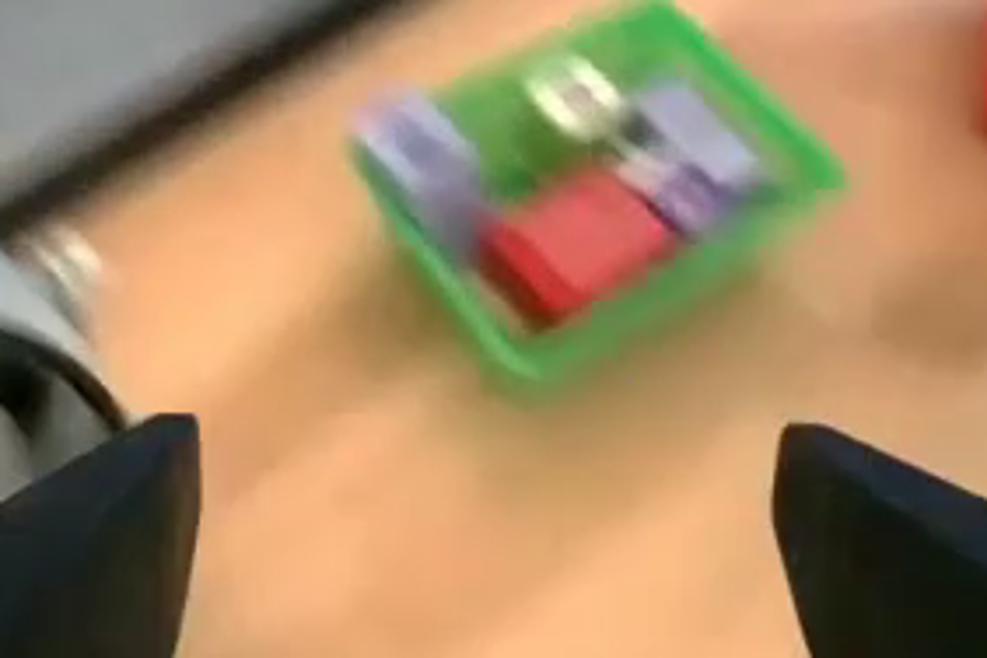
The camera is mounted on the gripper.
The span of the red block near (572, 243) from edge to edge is four centimetres.
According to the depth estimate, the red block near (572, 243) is forty centimetres from the camera.
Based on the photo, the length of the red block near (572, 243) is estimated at six centimetres.
